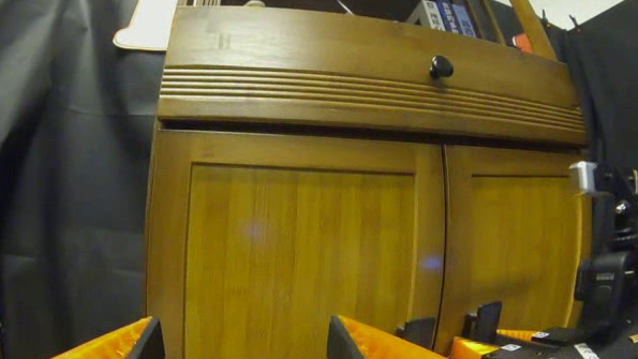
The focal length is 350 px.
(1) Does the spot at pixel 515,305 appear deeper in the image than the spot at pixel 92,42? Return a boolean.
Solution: False
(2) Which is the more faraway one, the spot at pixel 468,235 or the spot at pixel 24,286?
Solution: That's the spot at pixel 24,286.
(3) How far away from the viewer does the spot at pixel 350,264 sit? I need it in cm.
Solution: Around 29.4 centimeters.
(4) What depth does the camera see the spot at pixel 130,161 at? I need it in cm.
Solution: It's 61.9 centimeters away.
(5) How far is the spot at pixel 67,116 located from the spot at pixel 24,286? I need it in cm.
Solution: It's about 42.3 centimeters.
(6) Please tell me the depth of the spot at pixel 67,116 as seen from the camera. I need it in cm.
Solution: Looks like 57.1 centimeters.
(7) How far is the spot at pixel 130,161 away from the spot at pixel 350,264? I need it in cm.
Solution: Approximately 53.8 centimeters.
